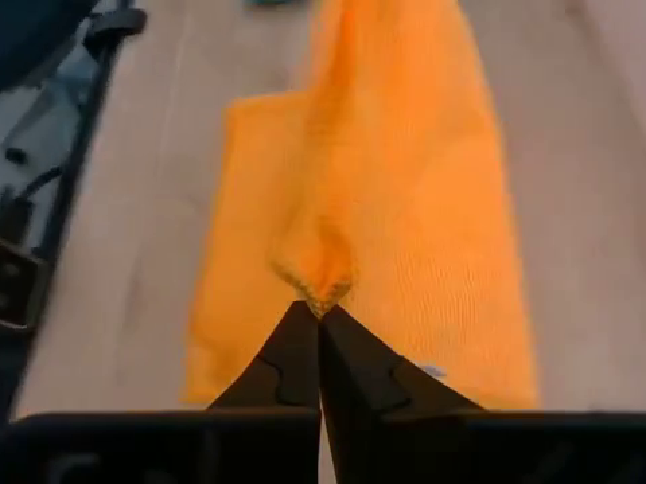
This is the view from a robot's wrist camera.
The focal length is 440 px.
Is the spot at (416, 347) set back farther from the camera than the spot at (276, 223)?
Answer:
nope
For the log: distance between the spot at (277, 281) and the spot at (563, 274) in centimetres?
Answer:
13.4
How far does the camera sit from the spot at (275, 358) in centimetres?
Answer:
7.4
Which of the spot at (277, 281) and the spot at (630, 358) is at the front, depth-wise?
Answer:
spot at (630, 358)
Depth estimate for the spot at (563, 274), please. Answer in centimetres.
Answer:
20.6
Find the distance between the spot at (276, 223) and the spot at (630, 358). Answer in centimetres.
Answer:
17.0
how far is the spot at (416, 347) from the spot at (275, 358) in real life
Answer in centimetres.
Answer:
13.4
Range to the spot at (642, 363) in centimetres?
Answer:
18.4
